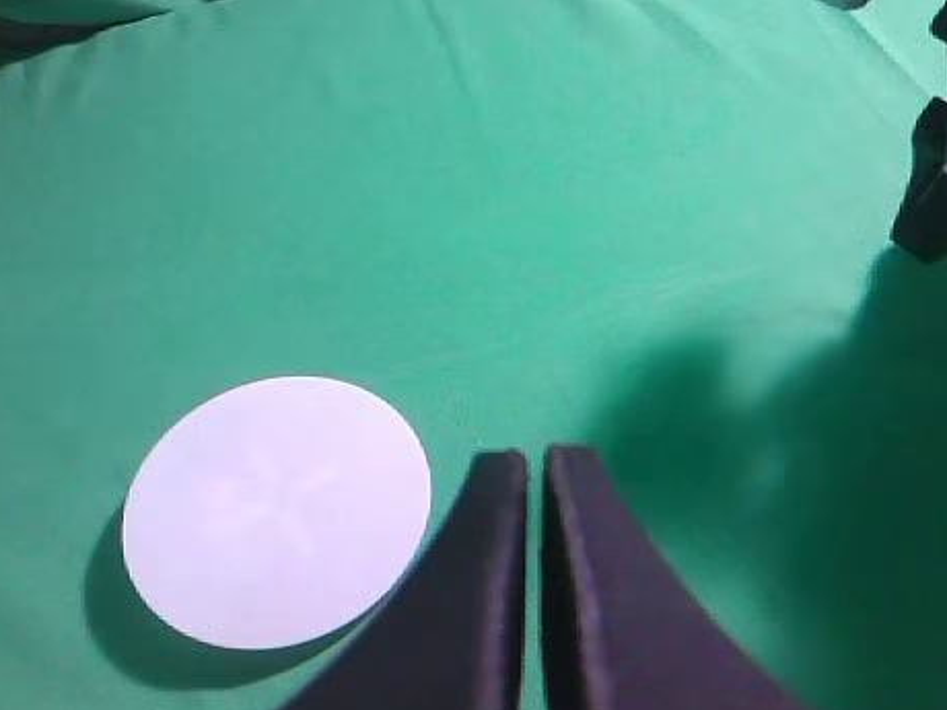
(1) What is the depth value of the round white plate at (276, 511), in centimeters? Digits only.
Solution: 39.9
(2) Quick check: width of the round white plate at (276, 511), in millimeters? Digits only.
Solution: 118
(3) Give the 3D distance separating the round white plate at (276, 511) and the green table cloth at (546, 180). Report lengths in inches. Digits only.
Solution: 8.5
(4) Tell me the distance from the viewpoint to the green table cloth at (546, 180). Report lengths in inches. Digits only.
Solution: 20.5
